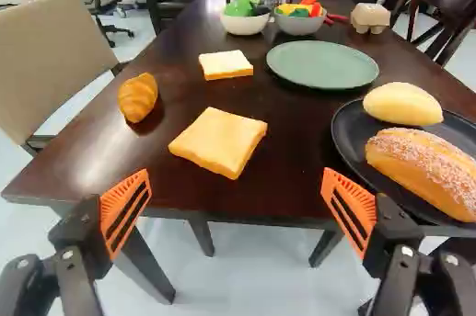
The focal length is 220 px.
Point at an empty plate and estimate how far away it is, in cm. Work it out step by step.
Position in the image: (321, 64)
Edge pixels: (266, 57), (379, 73)
Apparent span = √((379 - 266)² + (73 - 57)²) = 114 px
True span ≈ 25.5 cm
Distance from the camera = focal length × true span / apparent span = 220 × 25.5 / 114 = 49.2 cm
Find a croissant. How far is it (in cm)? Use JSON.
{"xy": [138, 98], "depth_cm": 37.8}
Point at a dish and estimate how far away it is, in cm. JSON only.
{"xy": [348, 140], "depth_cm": 33.8}
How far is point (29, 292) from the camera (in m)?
0.09
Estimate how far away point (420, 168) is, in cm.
24.7
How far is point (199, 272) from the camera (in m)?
0.82
